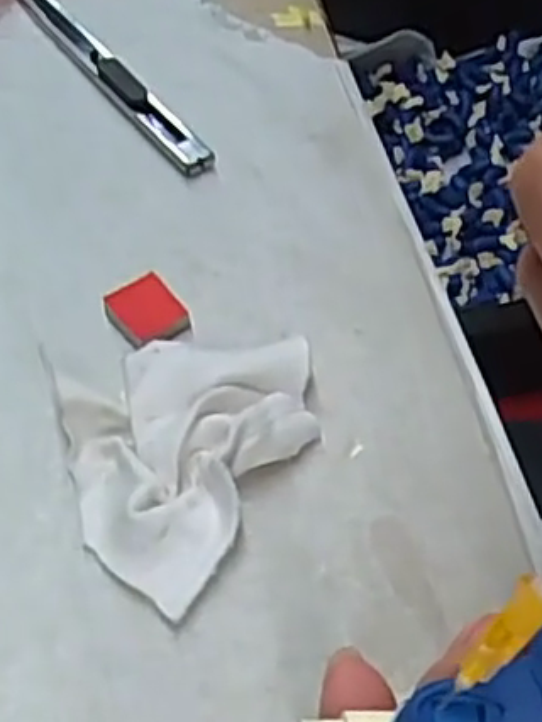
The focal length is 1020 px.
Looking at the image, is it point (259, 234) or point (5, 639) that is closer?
point (5, 639)

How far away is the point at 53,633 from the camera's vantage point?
24.5 cm

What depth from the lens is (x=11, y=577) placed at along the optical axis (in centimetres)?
25.5

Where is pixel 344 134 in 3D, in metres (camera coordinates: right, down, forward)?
(0.024, -0.075, 0.348)

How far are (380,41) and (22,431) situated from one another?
19.08 inches

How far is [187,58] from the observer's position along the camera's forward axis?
37.7 cm

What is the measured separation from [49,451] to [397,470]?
94 mm

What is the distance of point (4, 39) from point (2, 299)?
0.126 m

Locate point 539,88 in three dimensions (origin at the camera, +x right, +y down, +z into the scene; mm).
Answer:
(178, -180, 704)

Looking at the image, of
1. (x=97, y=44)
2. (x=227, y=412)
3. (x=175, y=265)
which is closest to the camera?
(x=227, y=412)

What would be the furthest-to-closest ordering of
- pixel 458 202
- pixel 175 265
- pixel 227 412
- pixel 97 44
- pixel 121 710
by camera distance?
1. pixel 458 202
2. pixel 97 44
3. pixel 175 265
4. pixel 227 412
5. pixel 121 710

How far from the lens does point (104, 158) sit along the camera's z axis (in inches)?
13.63

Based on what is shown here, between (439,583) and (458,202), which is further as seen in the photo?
(458,202)

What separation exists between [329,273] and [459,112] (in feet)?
1.378

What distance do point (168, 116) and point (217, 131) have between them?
0.73 inches

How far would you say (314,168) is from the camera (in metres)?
0.341

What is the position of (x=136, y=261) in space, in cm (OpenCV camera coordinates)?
(-4.2, -3.1, 31.8)

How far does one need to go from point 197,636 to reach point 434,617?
58mm

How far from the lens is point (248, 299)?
0.308 metres

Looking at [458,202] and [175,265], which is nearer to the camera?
[175,265]

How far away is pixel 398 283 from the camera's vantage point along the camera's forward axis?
306mm

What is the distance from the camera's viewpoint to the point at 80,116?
36.1 cm

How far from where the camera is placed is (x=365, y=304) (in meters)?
0.303
